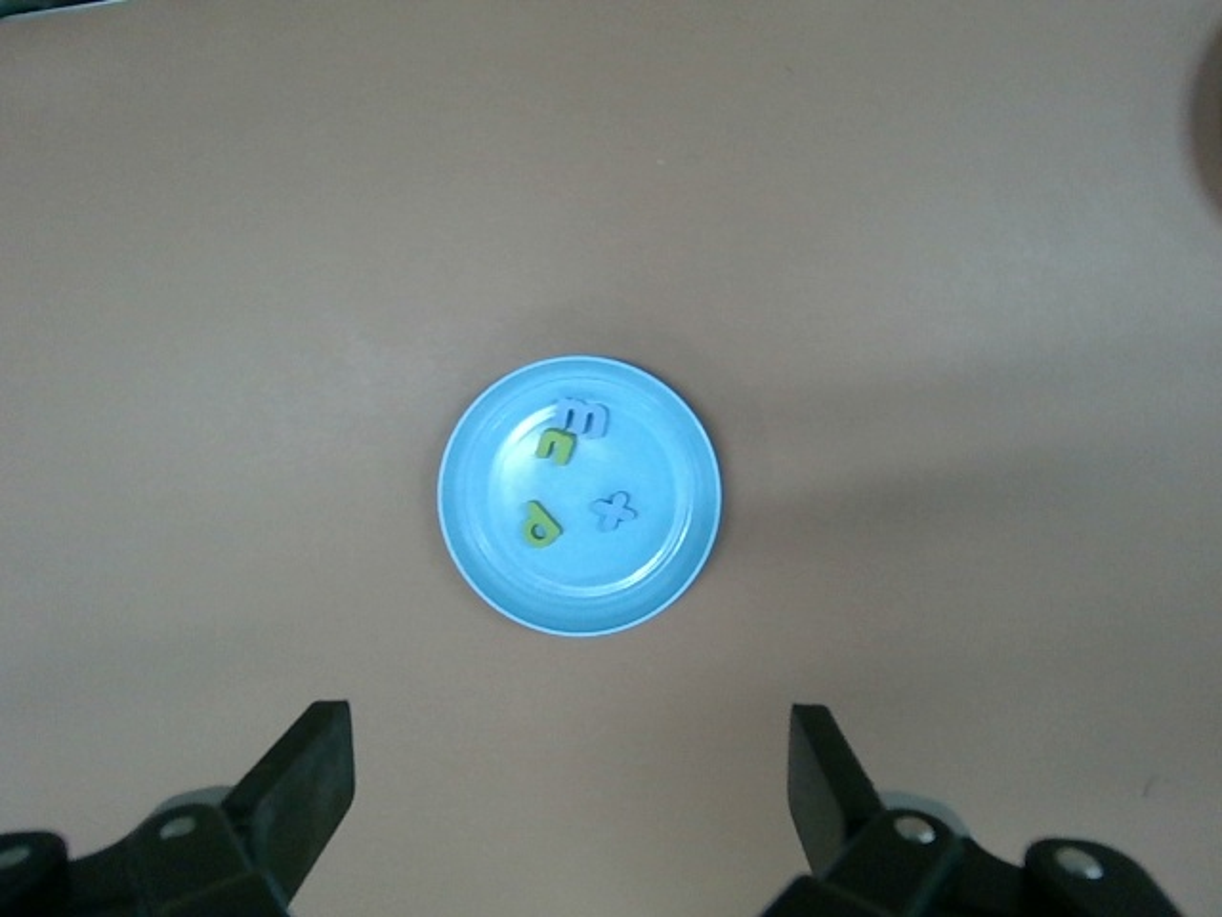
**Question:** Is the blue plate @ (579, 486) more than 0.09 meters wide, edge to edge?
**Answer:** yes

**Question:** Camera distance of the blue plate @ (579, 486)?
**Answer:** Its depth is about 21.4 inches.

